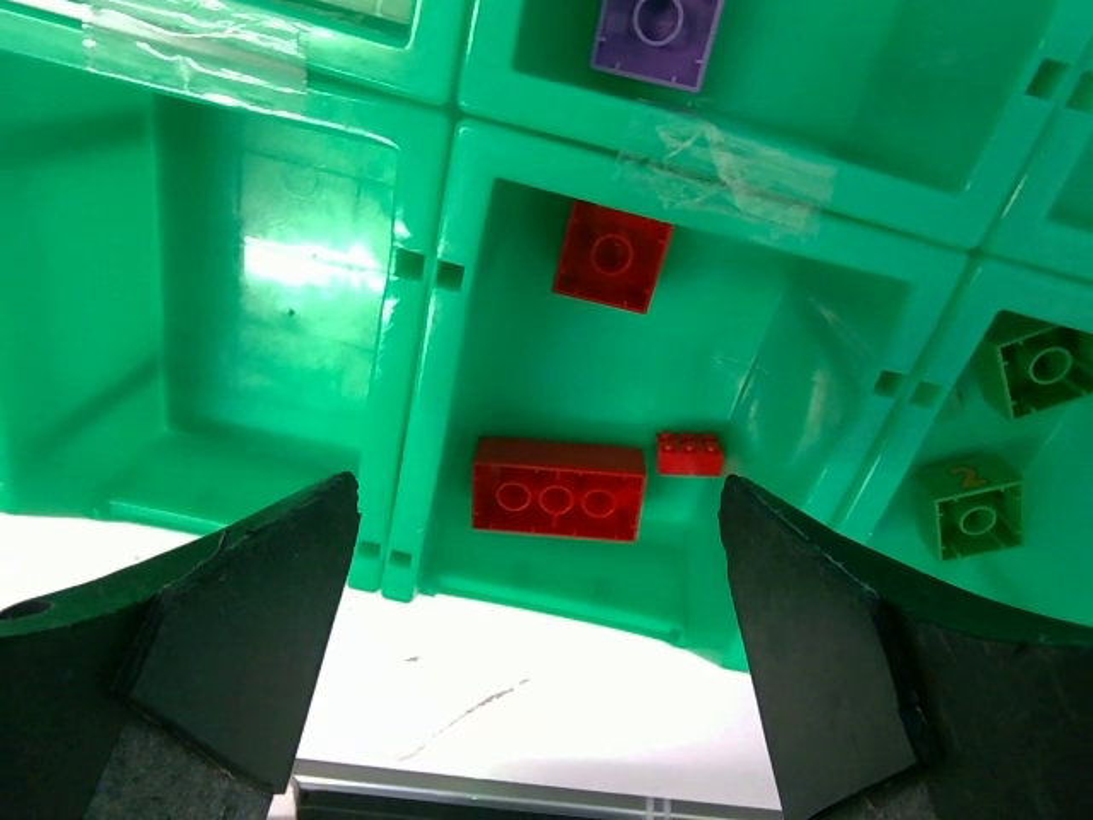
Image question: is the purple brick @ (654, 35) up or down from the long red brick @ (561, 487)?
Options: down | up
up
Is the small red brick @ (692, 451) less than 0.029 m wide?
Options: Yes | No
Yes
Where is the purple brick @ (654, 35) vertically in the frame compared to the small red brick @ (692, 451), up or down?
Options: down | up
up
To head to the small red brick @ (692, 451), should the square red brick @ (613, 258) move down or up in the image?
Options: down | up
down
